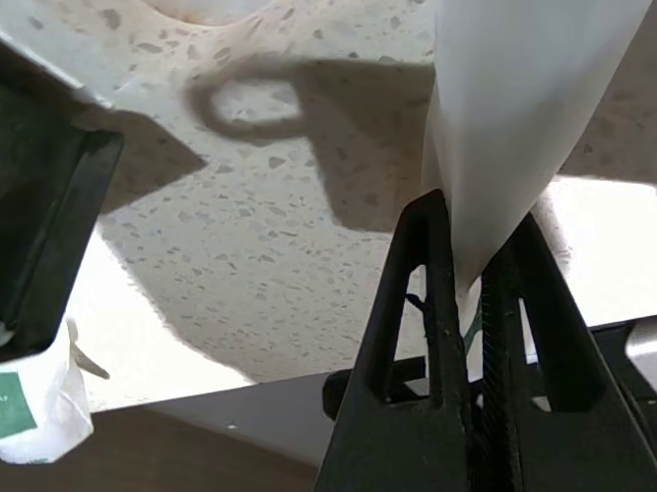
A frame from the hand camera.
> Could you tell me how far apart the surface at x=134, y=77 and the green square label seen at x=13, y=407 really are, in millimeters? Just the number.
171
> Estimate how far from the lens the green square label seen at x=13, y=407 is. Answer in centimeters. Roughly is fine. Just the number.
25
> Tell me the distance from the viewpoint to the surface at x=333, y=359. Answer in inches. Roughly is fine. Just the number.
10
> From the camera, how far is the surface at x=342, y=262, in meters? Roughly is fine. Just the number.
0.17
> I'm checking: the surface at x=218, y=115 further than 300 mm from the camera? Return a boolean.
False
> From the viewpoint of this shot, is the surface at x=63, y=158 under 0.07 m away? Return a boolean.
False
